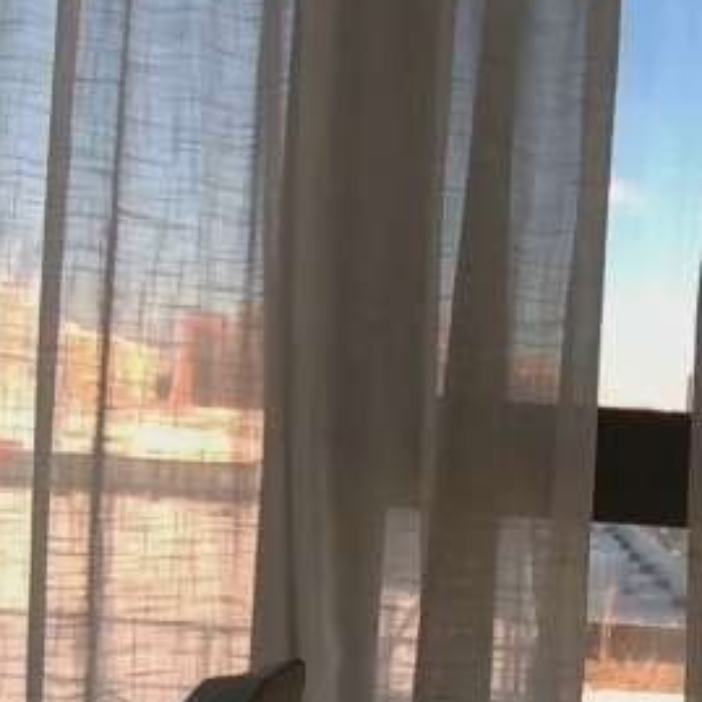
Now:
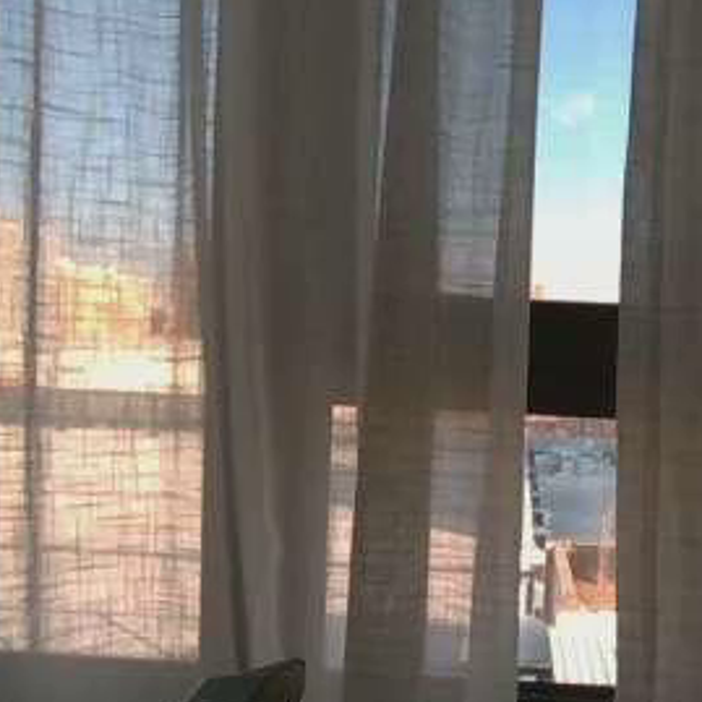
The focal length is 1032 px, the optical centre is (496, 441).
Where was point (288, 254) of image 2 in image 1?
[363, 367]
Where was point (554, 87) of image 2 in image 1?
[624, 204]
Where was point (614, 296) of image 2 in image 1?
[685, 406]
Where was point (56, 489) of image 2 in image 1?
[115, 593]
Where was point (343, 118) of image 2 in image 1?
[420, 234]
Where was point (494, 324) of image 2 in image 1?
[563, 439]
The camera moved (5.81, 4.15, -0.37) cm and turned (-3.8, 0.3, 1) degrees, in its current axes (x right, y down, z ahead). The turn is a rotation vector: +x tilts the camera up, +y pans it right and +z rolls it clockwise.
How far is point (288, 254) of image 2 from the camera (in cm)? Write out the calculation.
Match in image 1: (363, 367)
Lens distortion: small
With the camera's turn undone = (363, 367) rotated by (3.8, -0.3, -1) degrees = (355, 300)
Disparity in x = 355 - 288 = 67 px
Pixels from centre = 355 - 496 = -141 px
Depth = (focal length · move right - pixels from centre · move ahead) / disparity = (1032 · 5.81 - (-141) · (-0.37)) / 67 = (5995.92 - 52.17) / 67 = 5943.75 / 67 = 88.7 cm
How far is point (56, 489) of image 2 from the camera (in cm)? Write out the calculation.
Match in image 1: (115, 593)
Lens distortion: small
With the camera's turn undone = (115, 593) rotated by (3.8, -0.3, -1) degrees = (114, 530)
Disparity in x = 114 - 56 = 58 px
Pixels from centre = 114 - 496 = -382 px
Depth = (focal length · move right - pixels from centre · move ahead) / disparity = (1032 · 5.81 - (-382) · (-0.37)) / 58 = (5995.92 - 141.34) / 58 = 5854.58 / 58 = 100.9 cm
